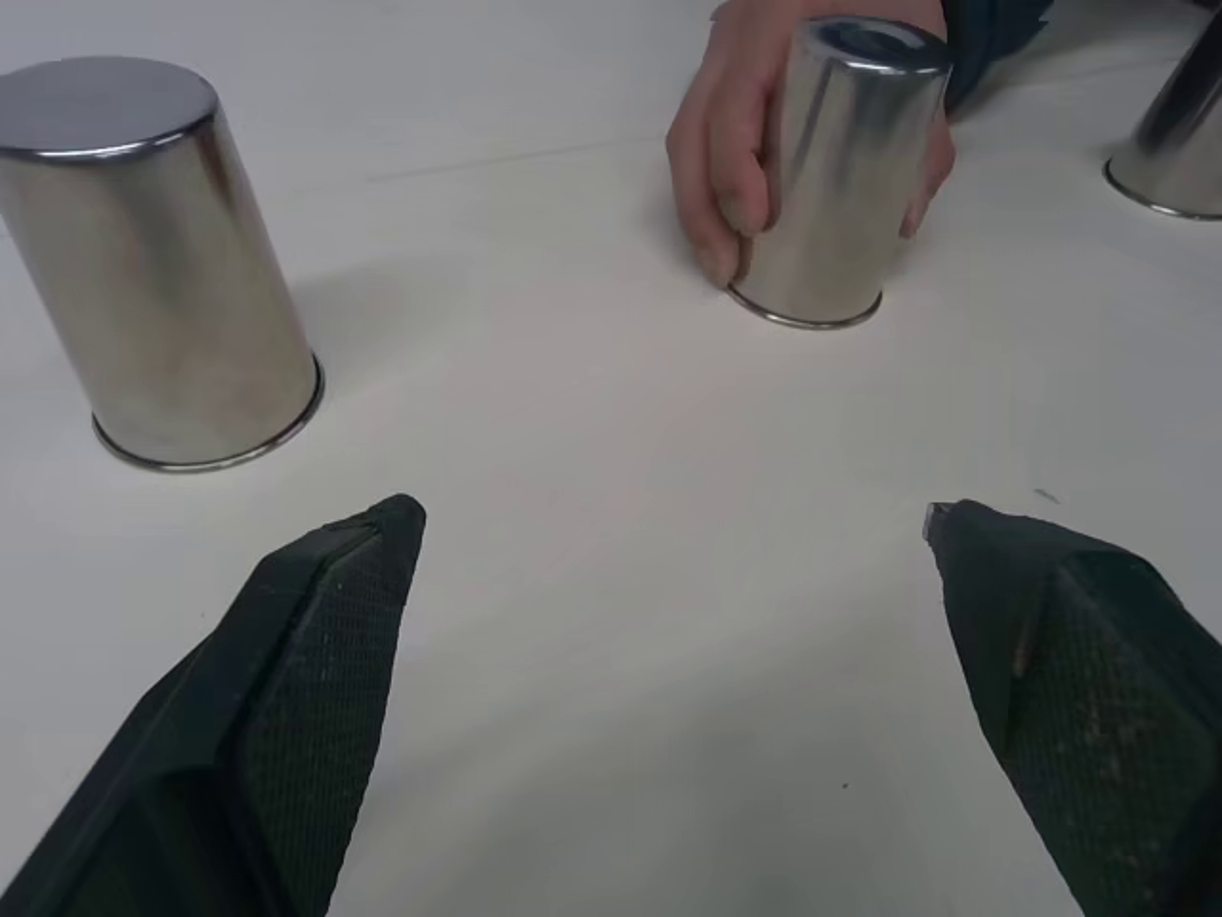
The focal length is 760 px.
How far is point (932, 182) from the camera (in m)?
0.271
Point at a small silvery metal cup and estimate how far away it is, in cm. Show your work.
Position in the image: (128, 209)
Edges: (42, 299), (259, 216)
Span in the image = √((259 − 42)² + (299 − 216)²) = 232 px
Physical span ≈ 5.2 cm
Distance from the camera = focal length × physical span ÷ span in the image = 760 × 5.2 ÷ 232 = 17.0 cm
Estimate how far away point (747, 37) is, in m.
0.257
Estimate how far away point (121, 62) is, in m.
0.174
